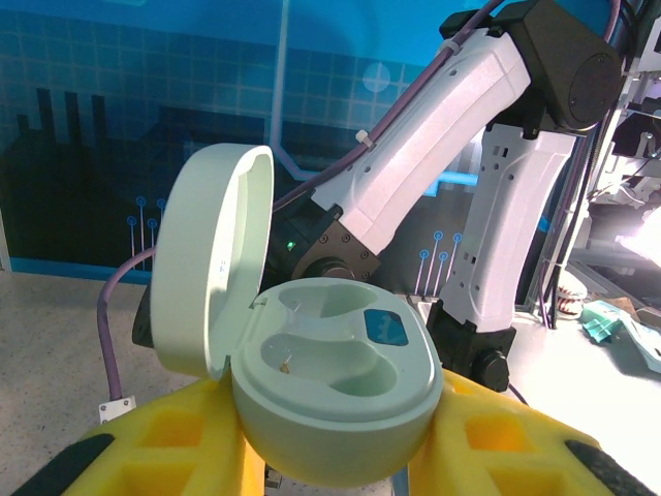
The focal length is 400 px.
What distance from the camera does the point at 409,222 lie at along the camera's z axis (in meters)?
0.72

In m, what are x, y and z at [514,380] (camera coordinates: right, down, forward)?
(0.262, 0.189, 0.567)

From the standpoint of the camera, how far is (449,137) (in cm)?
30.1

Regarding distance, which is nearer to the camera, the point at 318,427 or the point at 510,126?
the point at 318,427

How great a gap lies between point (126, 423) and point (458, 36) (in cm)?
34.0

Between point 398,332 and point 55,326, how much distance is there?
62.8cm

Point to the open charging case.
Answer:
(331,383)

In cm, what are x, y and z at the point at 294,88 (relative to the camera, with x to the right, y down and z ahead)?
(-5.7, -25.4, 64.1)

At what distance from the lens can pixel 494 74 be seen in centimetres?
29.1

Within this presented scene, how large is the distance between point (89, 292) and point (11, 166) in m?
0.27

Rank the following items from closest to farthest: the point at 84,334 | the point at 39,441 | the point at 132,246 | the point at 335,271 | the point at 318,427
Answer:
the point at 318,427 → the point at 335,271 → the point at 39,441 → the point at 84,334 → the point at 132,246

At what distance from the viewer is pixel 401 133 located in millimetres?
291

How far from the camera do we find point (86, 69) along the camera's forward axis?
0.63 meters

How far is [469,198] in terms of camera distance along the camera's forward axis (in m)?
0.71

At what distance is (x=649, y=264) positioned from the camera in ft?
3.75

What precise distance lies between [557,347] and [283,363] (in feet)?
2.35

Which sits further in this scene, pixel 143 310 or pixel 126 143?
pixel 126 143

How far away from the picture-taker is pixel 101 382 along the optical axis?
0.47 meters
